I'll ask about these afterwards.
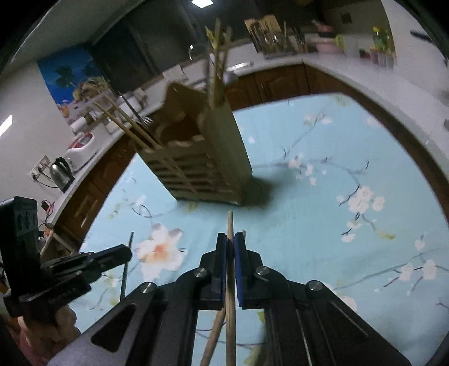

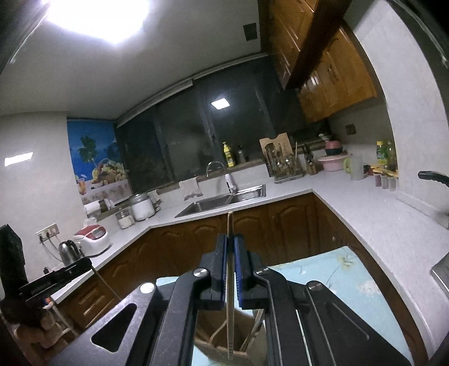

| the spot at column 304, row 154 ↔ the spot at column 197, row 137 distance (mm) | 1201 |
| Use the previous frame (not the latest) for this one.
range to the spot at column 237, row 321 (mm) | 144 |
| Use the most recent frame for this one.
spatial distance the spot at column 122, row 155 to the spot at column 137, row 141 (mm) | 323 |
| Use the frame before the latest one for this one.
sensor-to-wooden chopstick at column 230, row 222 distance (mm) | 137 |
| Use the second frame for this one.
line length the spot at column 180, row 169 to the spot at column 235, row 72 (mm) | 1360 |
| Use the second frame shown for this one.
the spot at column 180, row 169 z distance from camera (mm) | 2066 |
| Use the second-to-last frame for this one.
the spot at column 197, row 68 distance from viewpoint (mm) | 1391 |
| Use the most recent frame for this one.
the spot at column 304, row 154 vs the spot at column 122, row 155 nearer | spot at column 304, row 154 |
